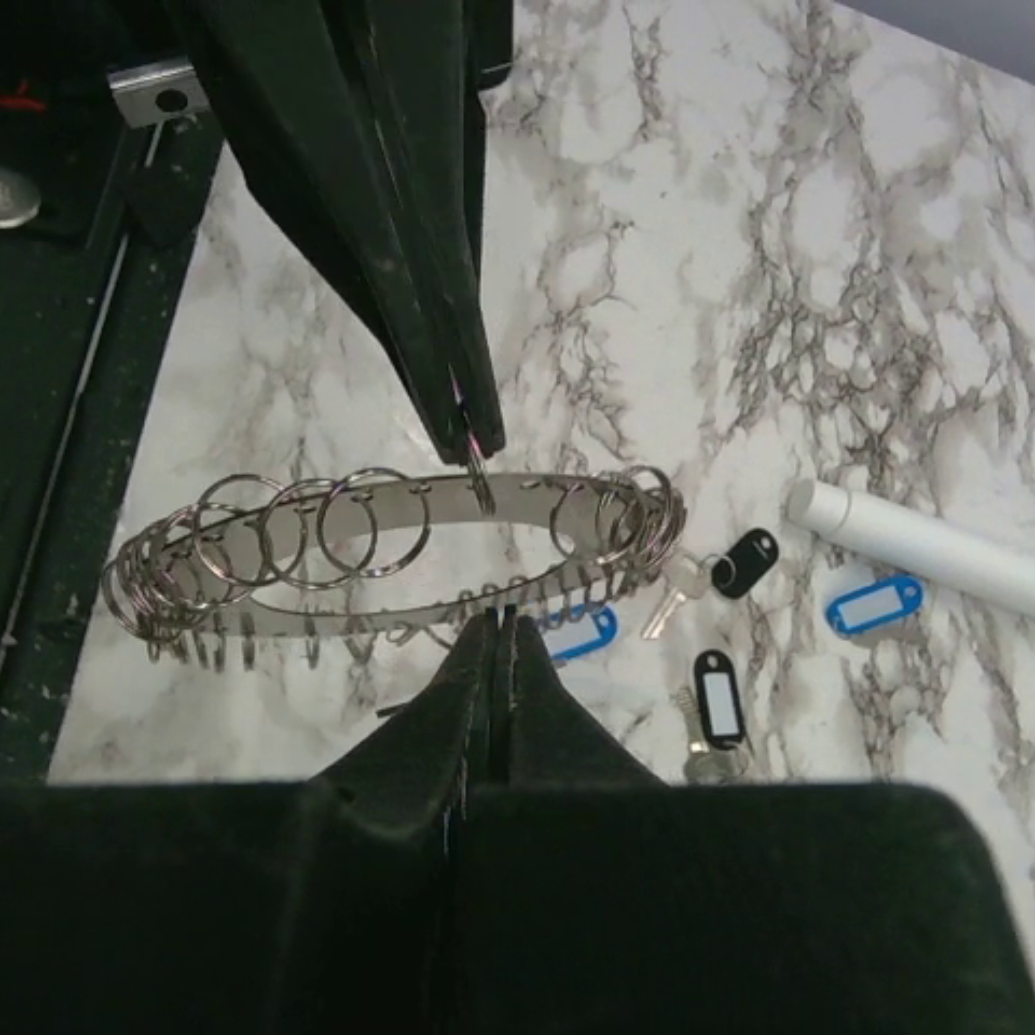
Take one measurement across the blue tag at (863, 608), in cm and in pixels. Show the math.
Physical size ≈ 4.9 cm
Edges: (829, 620), (921, 590)
Size in pixels = sqrt((921 - 829)^2 + (620 - 590)^2) = 97 px
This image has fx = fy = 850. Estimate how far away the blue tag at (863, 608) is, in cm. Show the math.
Distance = focal length * physical size / size in pixels = 850 * 4.9 / 97 = 42.9 cm
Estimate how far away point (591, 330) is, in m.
0.454
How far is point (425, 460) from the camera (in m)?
0.402
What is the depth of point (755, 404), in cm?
47.4
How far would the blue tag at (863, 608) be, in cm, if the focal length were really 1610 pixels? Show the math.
Distance = focal length * physical size / size in pixels = 1610 * 4.9 / 97 = 81.3 cm
